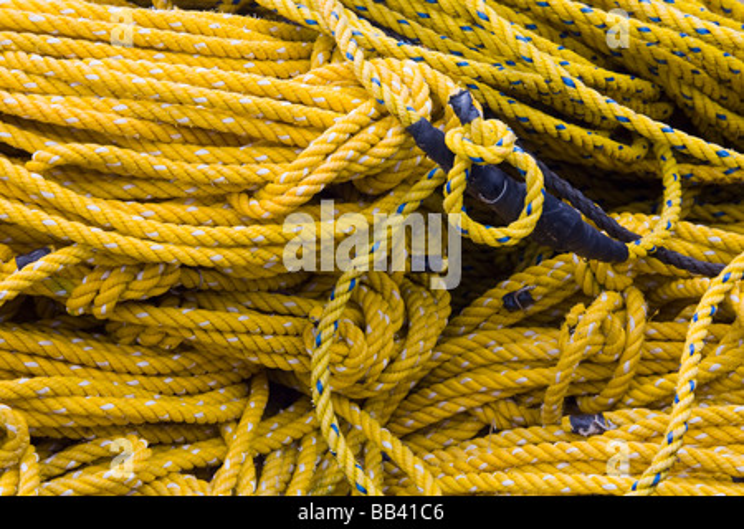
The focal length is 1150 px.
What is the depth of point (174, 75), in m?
1.16
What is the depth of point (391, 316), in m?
1.22
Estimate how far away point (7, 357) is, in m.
1.15
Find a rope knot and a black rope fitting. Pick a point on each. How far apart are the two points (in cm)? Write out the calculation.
Rope knot: pixel (481, 141), depth: about 109.2 cm
Black rope fitting: pixel (556, 210), depth: about 114.2 cm
Gap across the image: about 10.1 cm
Depth gap = 114.2 - 109.2 = 5.0 cm
Total distance = sqrt(gap across the image^2 + depth gap^2) = sqrt(10.1^2 + 5.0^2) = 11.3 cm
